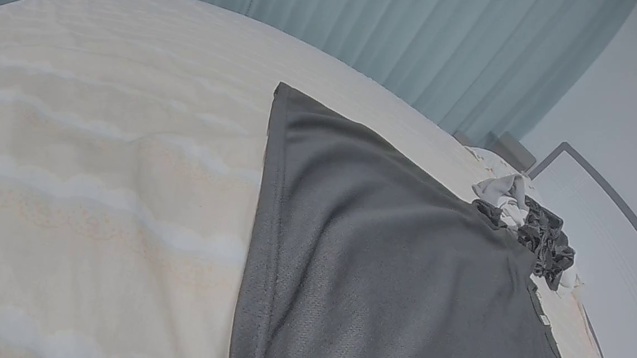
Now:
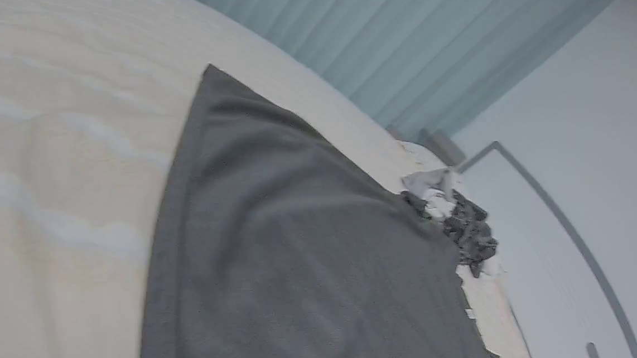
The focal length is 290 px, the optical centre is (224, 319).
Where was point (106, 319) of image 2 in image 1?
[218, 317]
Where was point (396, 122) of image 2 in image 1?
[463, 127]
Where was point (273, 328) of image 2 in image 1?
[361, 331]
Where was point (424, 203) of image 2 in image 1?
[497, 212]
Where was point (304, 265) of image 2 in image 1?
[386, 274]
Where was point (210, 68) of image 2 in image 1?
[281, 86]
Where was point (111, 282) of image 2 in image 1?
[221, 286]
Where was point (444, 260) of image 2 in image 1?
[519, 270]
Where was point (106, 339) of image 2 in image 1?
[219, 334]
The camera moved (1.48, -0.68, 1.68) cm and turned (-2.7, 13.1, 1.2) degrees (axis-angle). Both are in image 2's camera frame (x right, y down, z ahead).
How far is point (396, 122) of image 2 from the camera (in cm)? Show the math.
Same point in image 1: (463, 127)
Lens distortion: too large to triangulate
Depth by eye ≈ 144.8 cm
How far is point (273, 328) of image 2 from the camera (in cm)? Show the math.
Same point in image 1: (361, 331)
Lens distortion: too large to triangulate
Depth by eye ≈ 15.7 cm
